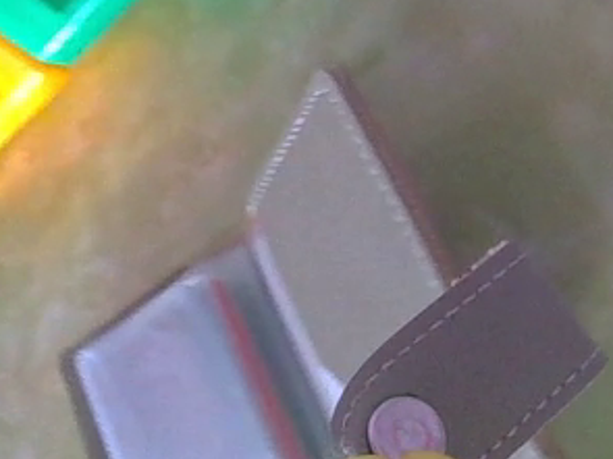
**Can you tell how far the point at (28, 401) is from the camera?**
I'd say 272 millimetres.

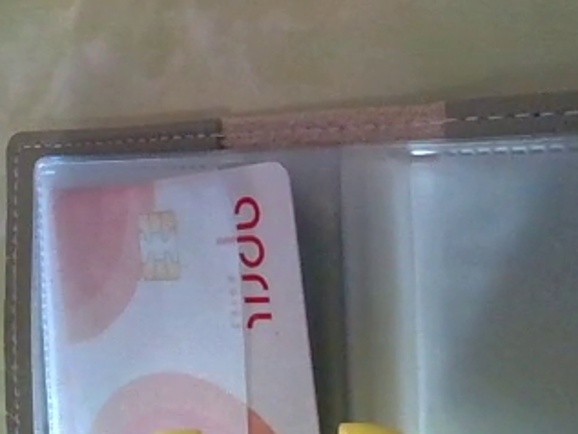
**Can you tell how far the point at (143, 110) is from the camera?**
I'd say 136 millimetres.

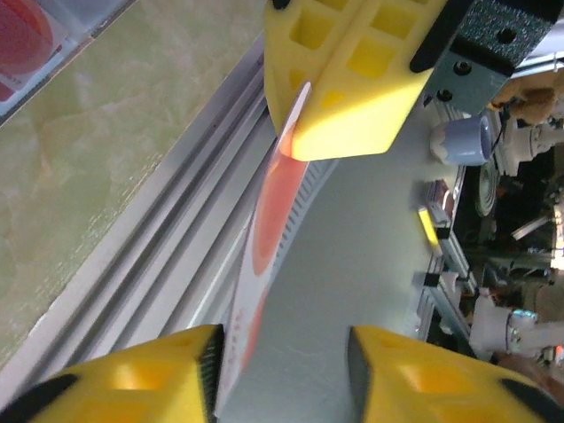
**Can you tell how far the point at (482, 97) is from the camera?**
I'd say 146 millimetres.

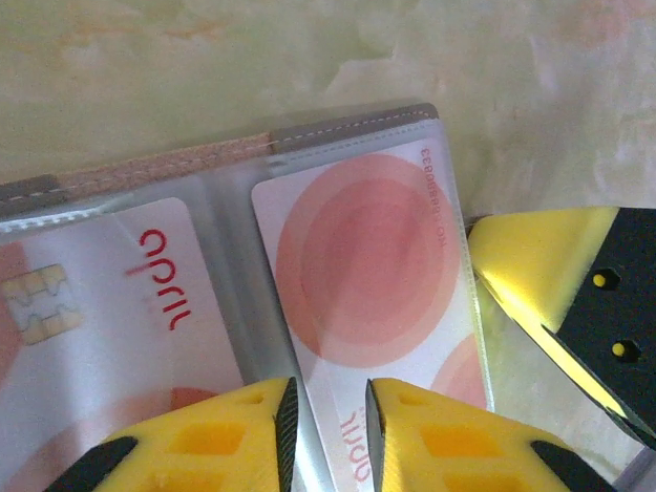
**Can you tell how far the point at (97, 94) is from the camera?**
I'd say 79 millimetres.

